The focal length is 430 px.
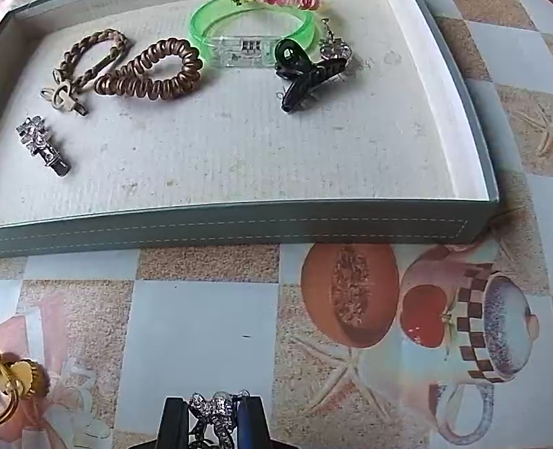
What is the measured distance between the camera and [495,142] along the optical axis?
0.205 m

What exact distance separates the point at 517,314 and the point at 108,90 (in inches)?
8.97

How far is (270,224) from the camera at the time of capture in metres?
0.167

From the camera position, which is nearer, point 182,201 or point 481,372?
point 481,372

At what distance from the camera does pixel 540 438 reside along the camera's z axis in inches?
5.37

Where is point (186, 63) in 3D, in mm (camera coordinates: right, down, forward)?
(-46, -90, 220)

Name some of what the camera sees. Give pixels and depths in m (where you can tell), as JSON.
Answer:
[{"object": "brown coil tie", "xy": [152, 70]}, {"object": "grey-green tray", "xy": [194, 238], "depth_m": 0.177}, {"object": "silver star clip", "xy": [42, 145], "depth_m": 0.211}, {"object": "green bracelet", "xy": [256, 32]}]

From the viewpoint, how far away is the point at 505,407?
144mm

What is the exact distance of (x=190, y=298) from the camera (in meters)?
0.175

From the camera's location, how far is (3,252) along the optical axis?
0.183 m

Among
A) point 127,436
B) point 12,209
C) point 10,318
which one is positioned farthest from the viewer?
point 12,209

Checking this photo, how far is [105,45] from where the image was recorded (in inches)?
10.34

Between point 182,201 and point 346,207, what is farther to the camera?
point 182,201

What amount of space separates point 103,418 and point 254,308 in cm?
7.9

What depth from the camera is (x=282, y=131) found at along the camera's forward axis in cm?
20.8

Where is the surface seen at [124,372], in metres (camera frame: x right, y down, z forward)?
(-0.063, 0.061, 0.161)

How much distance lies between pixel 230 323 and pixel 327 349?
41 mm

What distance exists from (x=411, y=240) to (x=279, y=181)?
64mm
